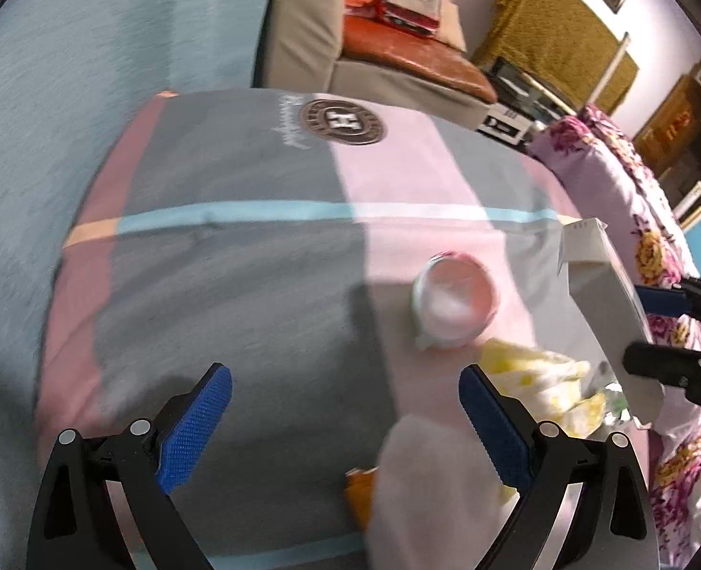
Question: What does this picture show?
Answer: Black robot grippers with blue pads reach over a striped fabric surface holding a few small items, with a chair and other furniture in the background.

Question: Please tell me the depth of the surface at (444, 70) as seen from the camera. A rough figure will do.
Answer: It's about 808mm away.

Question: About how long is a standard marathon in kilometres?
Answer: About 42 kilometres

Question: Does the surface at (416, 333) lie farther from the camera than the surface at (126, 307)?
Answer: yes

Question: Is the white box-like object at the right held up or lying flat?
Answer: Held up

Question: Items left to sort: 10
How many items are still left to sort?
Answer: 10 items

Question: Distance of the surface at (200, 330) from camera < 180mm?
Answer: yes

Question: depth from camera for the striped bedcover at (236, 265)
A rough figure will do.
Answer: Maybe 154mm.

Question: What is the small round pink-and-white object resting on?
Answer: It is resting on the striped fabric.

